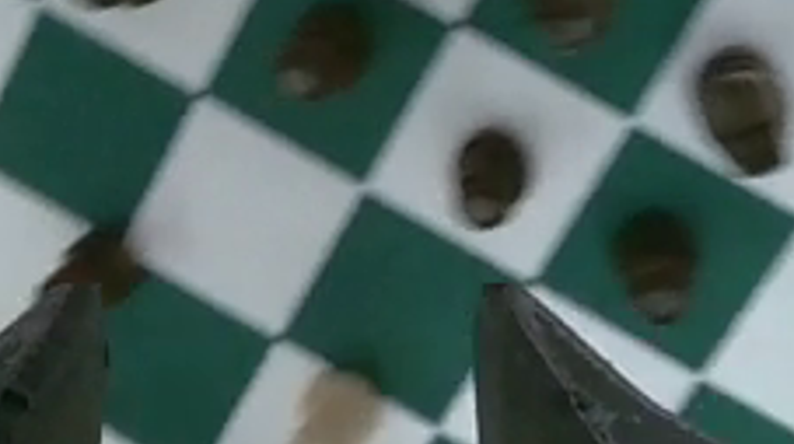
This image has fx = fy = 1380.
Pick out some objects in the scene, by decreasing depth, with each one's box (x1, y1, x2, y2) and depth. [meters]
- dark brown chess piece: [273, 0, 371, 101], 0.243 m
- dark brown chess piece: [612, 210, 700, 325], 0.242 m
- dark brown chess piece: [455, 126, 528, 231], 0.241 m
- dark brown chess piece: [696, 45, 787, 175], 0.217 m

